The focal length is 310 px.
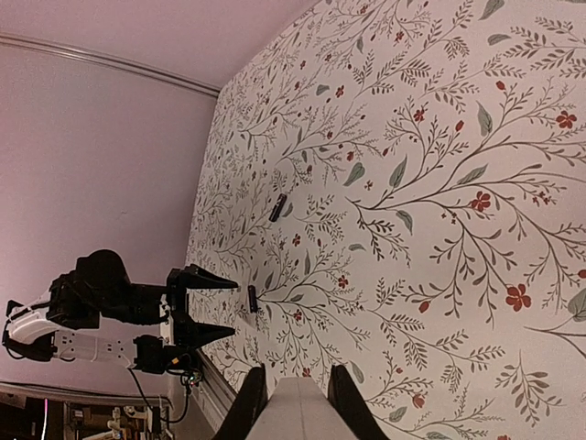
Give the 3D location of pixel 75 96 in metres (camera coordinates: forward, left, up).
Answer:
(0.719, 0.646, 0.360)

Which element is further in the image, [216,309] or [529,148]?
[216,309]

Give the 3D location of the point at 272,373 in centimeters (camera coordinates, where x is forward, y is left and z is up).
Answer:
(39.4, 3.0, -21.3)

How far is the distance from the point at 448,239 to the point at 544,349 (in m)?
0.11

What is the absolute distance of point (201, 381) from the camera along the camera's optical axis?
0.62 m

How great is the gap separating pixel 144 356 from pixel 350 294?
520 mm

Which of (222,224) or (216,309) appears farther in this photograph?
(222,224)

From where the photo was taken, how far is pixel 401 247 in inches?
10.36

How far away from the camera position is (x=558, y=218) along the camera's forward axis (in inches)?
5.97

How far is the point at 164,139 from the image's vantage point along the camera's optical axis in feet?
2.87

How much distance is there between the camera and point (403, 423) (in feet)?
0.71

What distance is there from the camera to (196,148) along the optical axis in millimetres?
929

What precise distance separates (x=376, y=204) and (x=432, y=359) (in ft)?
0.50

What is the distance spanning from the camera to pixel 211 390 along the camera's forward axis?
0.56 m

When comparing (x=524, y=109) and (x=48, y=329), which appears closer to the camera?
(x=524, y=109)

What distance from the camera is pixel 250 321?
1.549 feet

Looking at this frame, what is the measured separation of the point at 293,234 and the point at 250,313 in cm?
16.0
